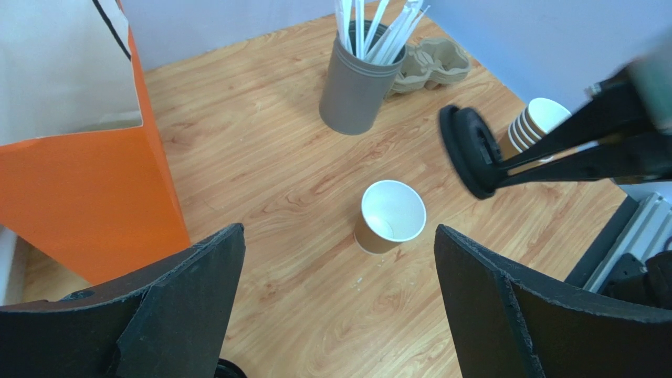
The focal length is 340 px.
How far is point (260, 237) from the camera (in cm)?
48.0
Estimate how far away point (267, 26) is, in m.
0.674
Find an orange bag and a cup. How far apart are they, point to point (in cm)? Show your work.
Orange bag: at (90, 203), depth ≈ 26.5 cm
Cup: at (392, 214), depth ≈ 50.8 cm
Offset across the image ≈ 27.5 cm
Depth offset = 50.8 - 26.5 = 24.3 cm
Total distance = sqrt(offset across the image^2 + depth offset^2) = sqrt(27.5^2 + 24.3^2) = 36.7 cm
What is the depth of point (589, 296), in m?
0.075
